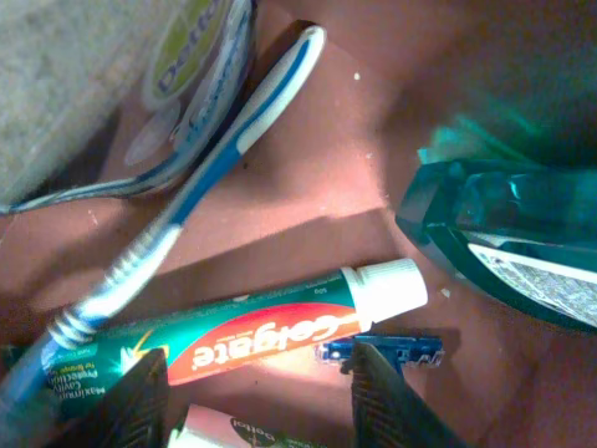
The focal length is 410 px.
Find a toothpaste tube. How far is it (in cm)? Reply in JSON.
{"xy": [238, 330], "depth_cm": 13.2}
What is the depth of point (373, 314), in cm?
13.1
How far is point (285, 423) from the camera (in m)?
0.150
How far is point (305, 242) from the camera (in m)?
0.146
